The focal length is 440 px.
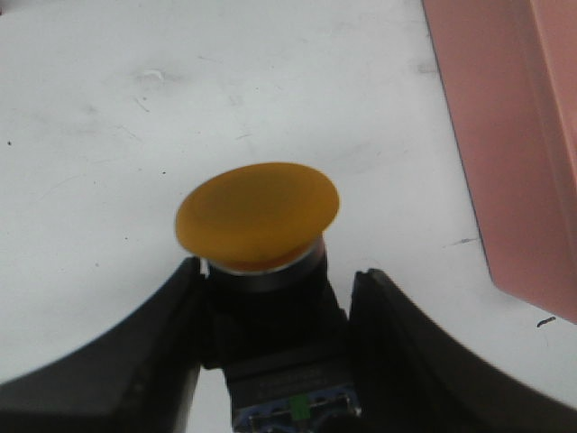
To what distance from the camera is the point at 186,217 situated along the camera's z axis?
0.108 m

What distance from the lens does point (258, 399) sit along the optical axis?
0.110 metres

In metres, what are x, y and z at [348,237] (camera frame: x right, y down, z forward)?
(0.038, 0.027, 0.285)

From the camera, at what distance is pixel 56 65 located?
261 millimetres

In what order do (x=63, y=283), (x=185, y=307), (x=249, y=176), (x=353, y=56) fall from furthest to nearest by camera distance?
(x=353, y=56)
(x=63, y=283)
(x=249, y=176)
(x=185, y=307)

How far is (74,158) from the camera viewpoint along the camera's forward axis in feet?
0.856

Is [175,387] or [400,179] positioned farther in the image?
[400,179]

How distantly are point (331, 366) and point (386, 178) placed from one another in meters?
0.193

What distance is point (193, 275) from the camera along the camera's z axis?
11.1cm

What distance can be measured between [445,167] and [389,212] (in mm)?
49

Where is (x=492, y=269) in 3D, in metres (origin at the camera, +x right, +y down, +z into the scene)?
(0.133, 0.048, 0.292)

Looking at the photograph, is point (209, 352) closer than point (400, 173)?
Yes

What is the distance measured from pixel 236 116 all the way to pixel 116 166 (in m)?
0.078

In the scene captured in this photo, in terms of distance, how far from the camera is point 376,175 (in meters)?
0.289

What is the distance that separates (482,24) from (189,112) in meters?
0.172

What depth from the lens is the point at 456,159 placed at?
0.296 metres

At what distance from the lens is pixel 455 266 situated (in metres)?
0.295

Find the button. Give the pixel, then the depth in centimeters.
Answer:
[261,225], 10.2 centimeters
